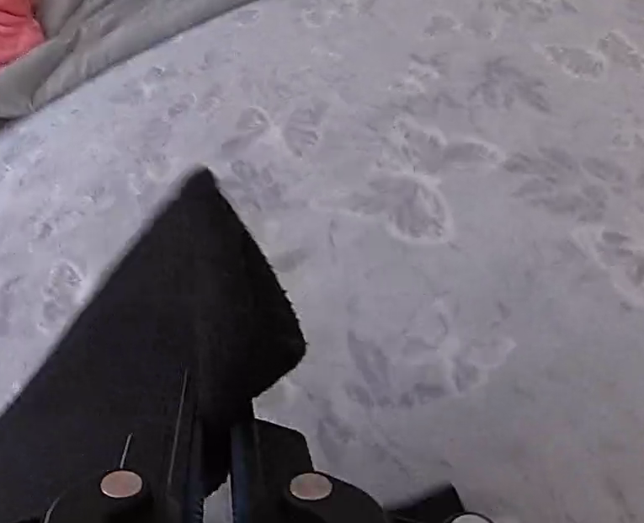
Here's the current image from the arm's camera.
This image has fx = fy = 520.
Please tell me the depth of the surface at [641, 210] as seen from the camera. A rough figure will do. Answer in a sentence. It's roughly 34 centimetres from the lens.
i need the depth for the surface at [492, 73]
A rough figure will do. Answer in a sentence. I'd say 52 centimetres.
Depth of the surface at [79, 92] from the viewer? A rough figure will do. Answer in a sentence. I'd say 91 centimetres.
Depth-wise, which is further back, the surface at [32, 269] or the surface at [605, 312]? Tell me briefly. Looks like the surface at [32, 269].
How far away from the viewer does the surface at [604, 155] sit? A rough figure will do. Tell me briefly. 39 centimetres.
I'd like the distance from the camera to the surface at [219, 87]. A rough figure will do. Tell me briefly. 70 centimetres from the camera.
I'm wondering how far the surface at [492, 73] is from the surface at [32, 269]. A rough figure will do. Tell me briefly. Just about 56 centimetres.
